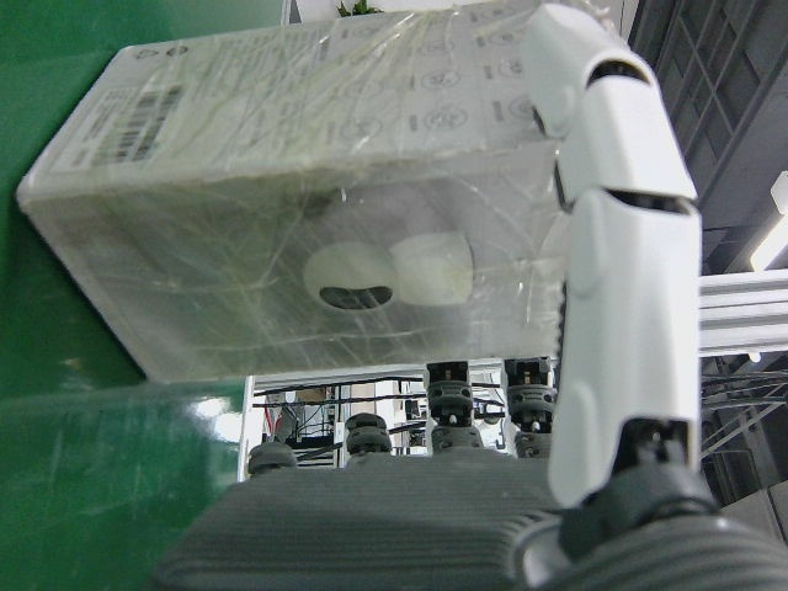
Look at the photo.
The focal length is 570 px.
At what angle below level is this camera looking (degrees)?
3°
